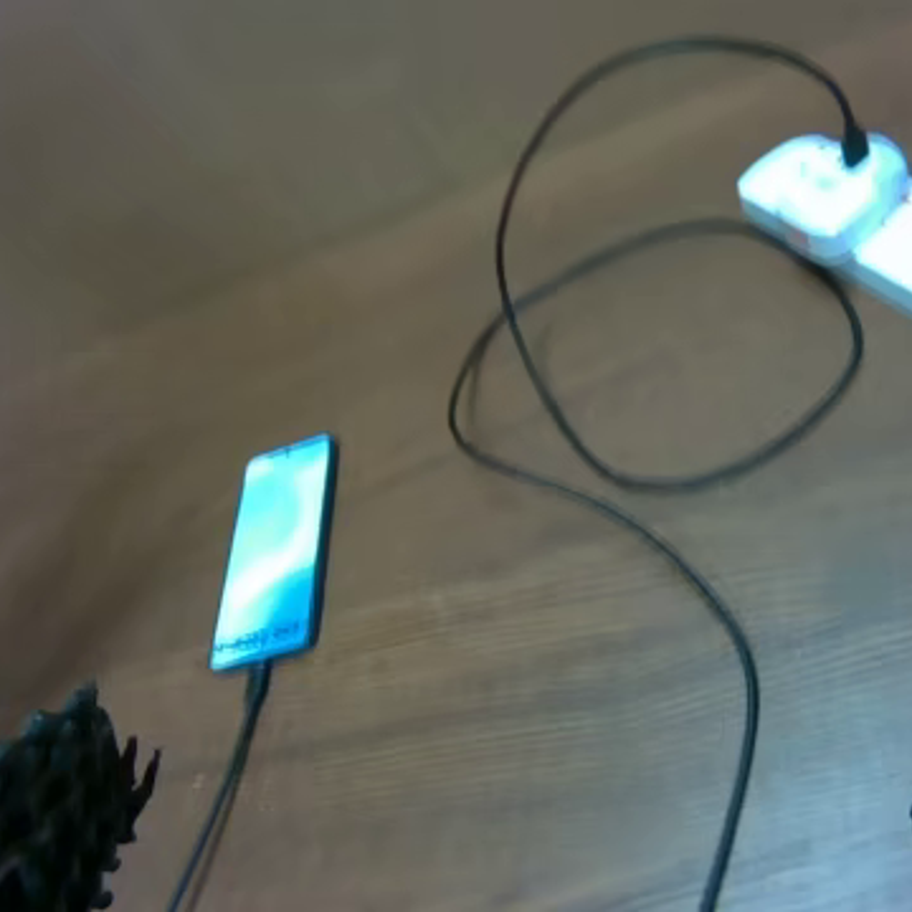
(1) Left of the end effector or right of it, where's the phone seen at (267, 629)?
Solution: Left, judging by the image.
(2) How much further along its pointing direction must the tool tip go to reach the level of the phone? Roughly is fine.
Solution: Approx. 33 cm.
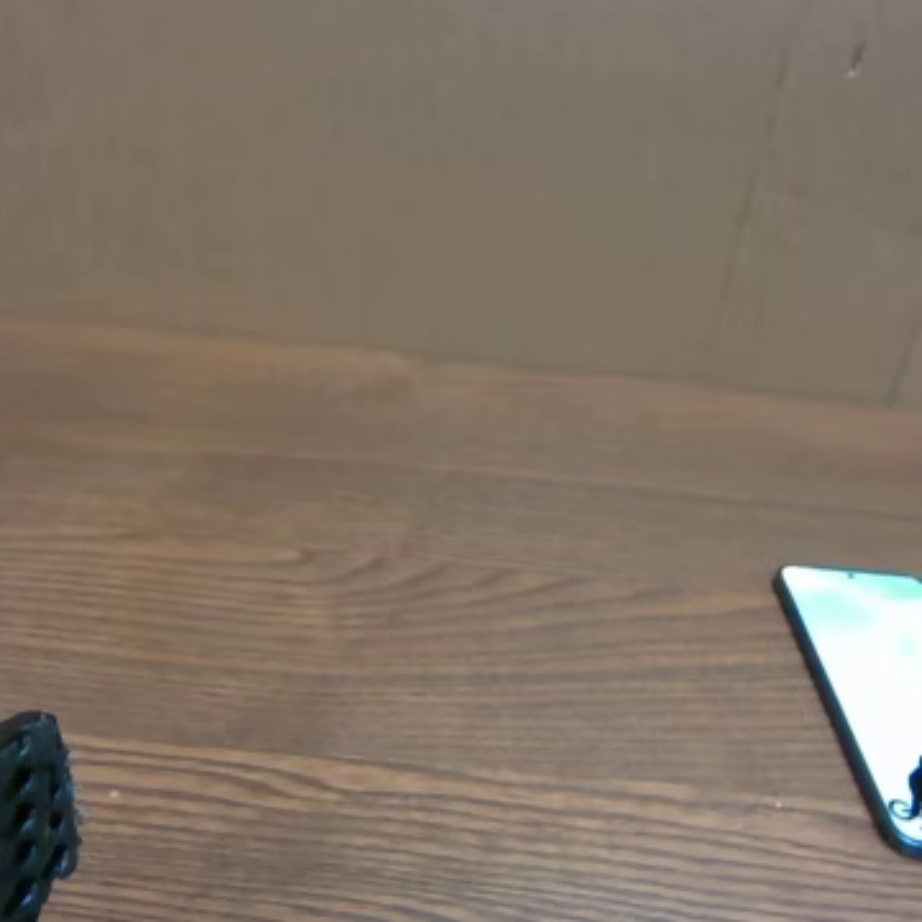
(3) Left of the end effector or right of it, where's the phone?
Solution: Right, judging by the image.
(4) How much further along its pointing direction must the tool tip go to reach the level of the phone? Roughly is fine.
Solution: Approx. 22 cm.
